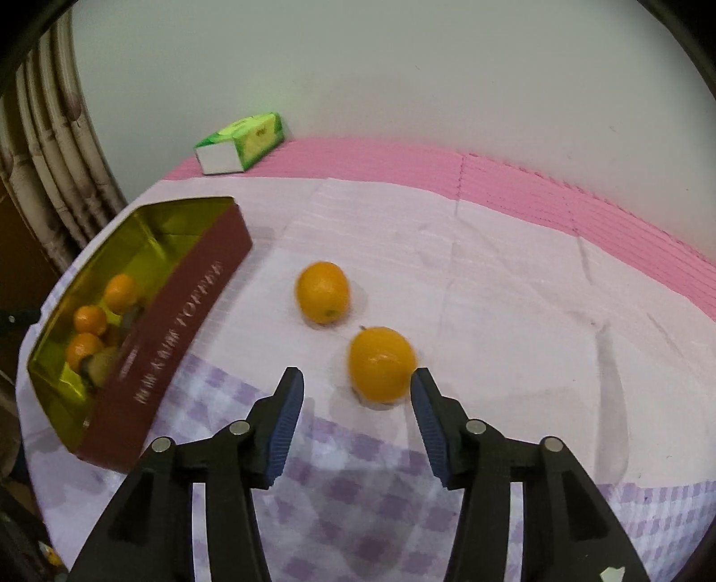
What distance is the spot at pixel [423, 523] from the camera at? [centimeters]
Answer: 10.0
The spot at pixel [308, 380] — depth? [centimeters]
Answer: 15.4
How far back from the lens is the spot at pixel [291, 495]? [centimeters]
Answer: 11.3
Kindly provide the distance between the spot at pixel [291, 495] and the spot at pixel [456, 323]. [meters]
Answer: 0.142
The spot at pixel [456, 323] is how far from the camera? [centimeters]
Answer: 17.1
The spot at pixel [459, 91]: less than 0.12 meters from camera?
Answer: No.
